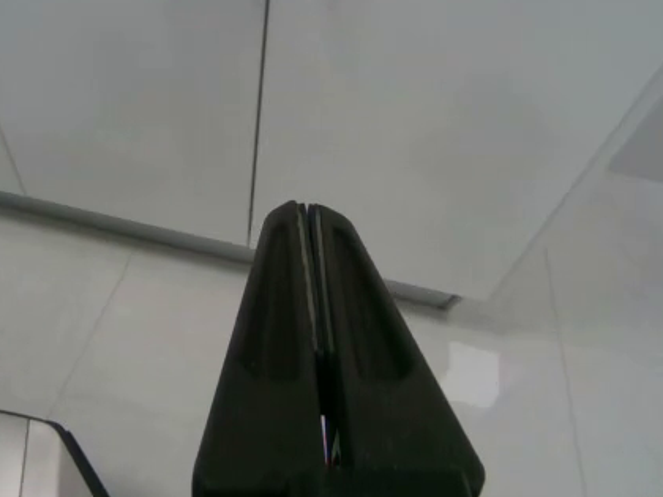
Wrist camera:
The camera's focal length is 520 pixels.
Q1. How far off is the cabinet doors near [270, 81] from whoever took this picture?
A1. roughly 615 mm

Q2. Measure how far the spot at pixel [142, 310] and the spot at pixel [204, 177] are from each other.
A2. roughly 268 mm

Q3. So how far away from us is the spot at pixel [56, 194] in this picture?
A3. roughly 803 mm

Q4. what depth is the spot at pixel [561, 97] at
A4. roughly 598 mm

